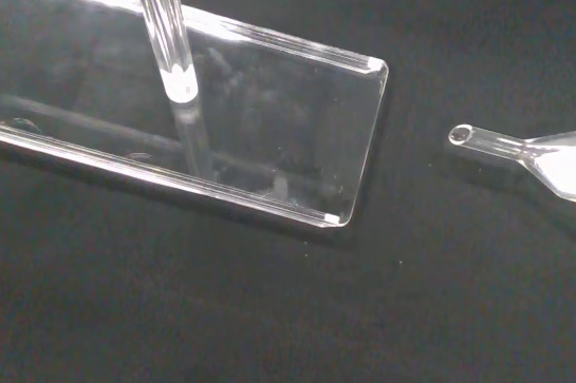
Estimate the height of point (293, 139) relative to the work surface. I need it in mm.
0
